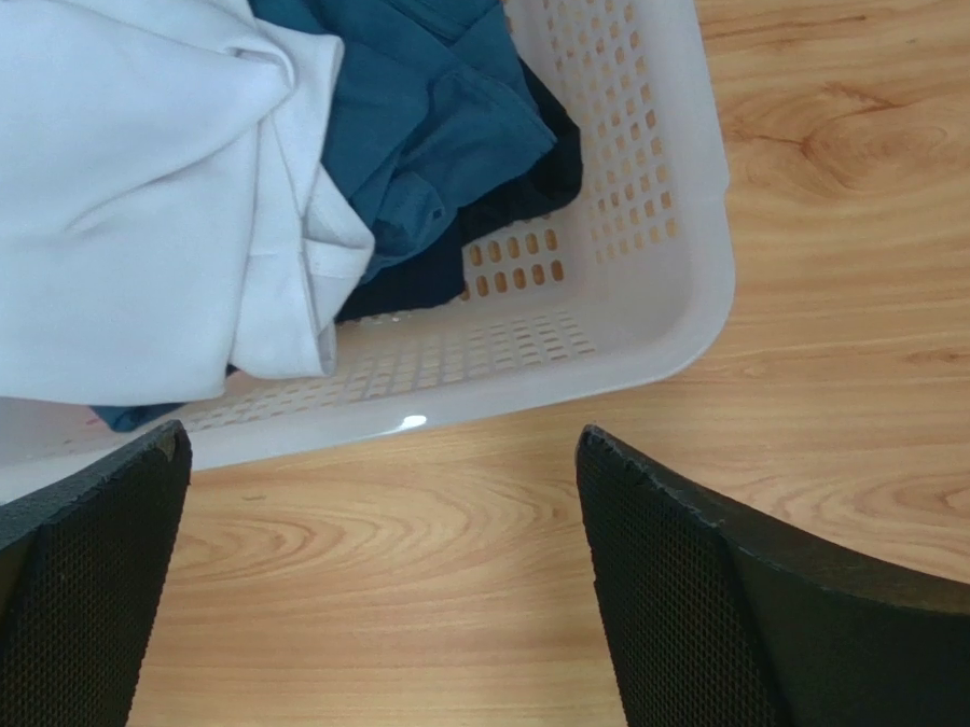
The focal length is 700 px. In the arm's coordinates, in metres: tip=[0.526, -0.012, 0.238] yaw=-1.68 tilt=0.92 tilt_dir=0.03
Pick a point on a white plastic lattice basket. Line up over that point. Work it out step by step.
White plastic lattice basket: pixel (592, 308)
Spot straight below the gripper: (435, 407)
Gap right in the image ≈ 0.065 m
Gap up in the image ≈ 0.043 m
Image right, in the arm's axes = (cos(yaw), sin(yaw)) = (cos(-1.68), sin(-1.68)) = (-0.109, -0.994)
Image up, in the arm's axes = (-sin(yaw), cos(yaw)) = (0.994, -0.109)
Move = gap right · image right + gap up · image up = 0.065 · (-0.109, -0.994) + 0.043 · (0.994, -0.109) = (0.036, -0.069) m
Target = tip + move = (0.526, -0.012) + (0.036, -0.069) = (0.562, -0.081) m
Length of the move = √(0.036² + (-0.069)²) = 0.078 m
Already lined up (within 0.02 m)? 0.078 ≥ 0.02, so no
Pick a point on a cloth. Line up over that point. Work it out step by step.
Cloth: pixel (31, 186)
Spot straight below the gripper: (435, 407)
Gap right in the image ≈ -0.163 m
Gap up in the image ≈ 0.086 m
Image right, in the arm's axes = (cos(yaw), sin(yaw)) = (cos(-1.68), sin(-1.68)) = (-0.109, -0.994)
Image up, in the arm's axes = (-sin(yaw), cos(yaw)) = (0.994, -0.109)
Move = gap right · image right + gap up · image up = -0.163 · (-0.109, -0.994) + 0.086 · (0.994, -0.109) = (0.103, 0.153) m
Target = tip + move = (0.526, -0.012) + (0.103, 0.153) = (0.629, 0.141) m
Length of the move = √(0.103² + 0.153²) = 0.184 m
Already lined up (within 0.02 m)? 0.184 ≥ 0.02, so no
